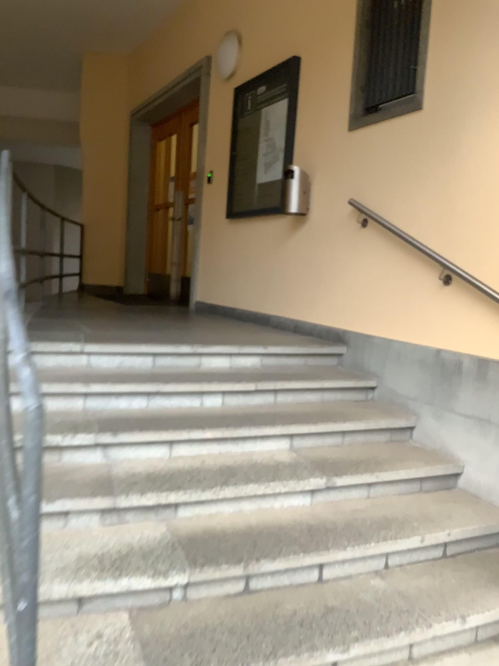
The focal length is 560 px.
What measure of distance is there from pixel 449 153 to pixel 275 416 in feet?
5.26

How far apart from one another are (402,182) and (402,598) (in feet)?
6.97

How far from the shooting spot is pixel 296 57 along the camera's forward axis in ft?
13.4

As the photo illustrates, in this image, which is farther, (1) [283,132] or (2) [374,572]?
(1) [283,132]

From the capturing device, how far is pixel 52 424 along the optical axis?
8.16ft

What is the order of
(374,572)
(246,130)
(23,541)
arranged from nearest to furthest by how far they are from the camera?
(23,541) → (374,572) → (246,130)

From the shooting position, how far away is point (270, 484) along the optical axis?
2.40 metres

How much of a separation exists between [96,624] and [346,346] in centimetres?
219

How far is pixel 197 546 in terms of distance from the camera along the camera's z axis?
80.0 inches

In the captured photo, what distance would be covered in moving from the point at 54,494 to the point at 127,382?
2.82 feet

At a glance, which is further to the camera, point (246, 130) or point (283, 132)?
point (246, 130)

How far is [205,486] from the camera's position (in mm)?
2299

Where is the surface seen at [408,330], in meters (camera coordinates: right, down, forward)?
(0.88, 0.03, 3.09)

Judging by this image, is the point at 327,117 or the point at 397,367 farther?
the point at 327,117

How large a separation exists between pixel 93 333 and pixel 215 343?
739mm

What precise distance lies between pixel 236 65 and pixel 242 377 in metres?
3.09

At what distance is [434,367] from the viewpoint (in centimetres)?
289

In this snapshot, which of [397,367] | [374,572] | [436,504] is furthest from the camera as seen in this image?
[397,367]

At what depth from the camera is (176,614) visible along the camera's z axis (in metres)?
1.86

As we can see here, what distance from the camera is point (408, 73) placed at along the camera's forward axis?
3.11 m

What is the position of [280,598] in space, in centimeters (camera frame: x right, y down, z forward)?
(11, 97, 198)

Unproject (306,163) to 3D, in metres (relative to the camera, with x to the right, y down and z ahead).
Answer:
(0.41, -1.14, 3.92)

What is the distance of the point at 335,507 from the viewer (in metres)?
2.42
